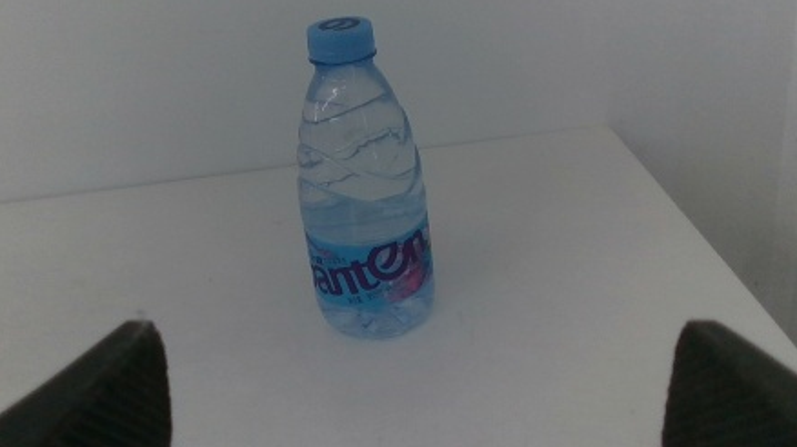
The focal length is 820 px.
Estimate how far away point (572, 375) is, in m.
0.399
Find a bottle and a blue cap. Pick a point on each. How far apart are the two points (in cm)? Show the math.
Bottle: pixel (361, 173), depth ≈ 39.4 cm
Blue cap: pixel (341, 37), depth ≈ 37.5 cm
Offset in the image plane ≈ 6.3 cm
Depth offset = 39.4 - 37.5 = 1.9 cm
Distance = sqrt(offset in the image plane^2 + depth offset^2) = sqrt(6.3^2 + 1.9^2) = 6.6 cm
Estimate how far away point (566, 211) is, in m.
0.544
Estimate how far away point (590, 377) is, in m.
0.397
